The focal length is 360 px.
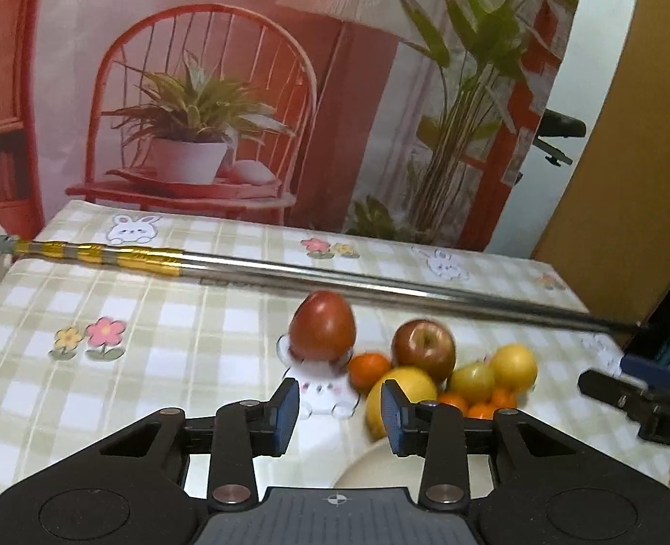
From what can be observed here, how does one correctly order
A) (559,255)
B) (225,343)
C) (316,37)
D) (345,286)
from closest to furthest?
1. (225,343)
2. (345,286)
3. (316,37)
4. (559,255)

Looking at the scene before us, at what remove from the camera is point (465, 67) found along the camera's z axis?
572mm

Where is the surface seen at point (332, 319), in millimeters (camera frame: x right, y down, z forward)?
(-2, 39, 299)

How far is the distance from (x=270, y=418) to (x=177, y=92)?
0.58 m

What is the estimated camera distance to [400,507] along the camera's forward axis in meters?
0.05

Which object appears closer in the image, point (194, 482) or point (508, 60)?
point (194, 482)

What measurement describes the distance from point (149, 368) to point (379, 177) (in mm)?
558

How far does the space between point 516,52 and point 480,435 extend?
0.76m

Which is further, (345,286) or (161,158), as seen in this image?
(161,158)

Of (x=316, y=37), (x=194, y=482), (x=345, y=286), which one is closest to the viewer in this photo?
(x=194, y=482)

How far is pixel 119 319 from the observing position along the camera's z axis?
0.29 m

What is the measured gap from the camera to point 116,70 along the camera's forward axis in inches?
17.40

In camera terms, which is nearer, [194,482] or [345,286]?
[194,482]

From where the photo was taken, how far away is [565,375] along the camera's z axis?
381 mm

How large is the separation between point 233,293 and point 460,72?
0.57 m

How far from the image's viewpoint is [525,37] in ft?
1.76

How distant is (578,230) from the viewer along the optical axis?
0.60m

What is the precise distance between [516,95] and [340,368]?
2.187 ft

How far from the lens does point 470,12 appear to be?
50.1 centimetres

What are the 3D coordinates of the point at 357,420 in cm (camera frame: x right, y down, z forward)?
(1.9, 12.1, 27.9)

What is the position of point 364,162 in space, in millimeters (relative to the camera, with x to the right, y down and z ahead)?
(57, -211, 665)

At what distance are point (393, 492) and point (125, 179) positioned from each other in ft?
2.23

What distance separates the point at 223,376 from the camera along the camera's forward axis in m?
0.28
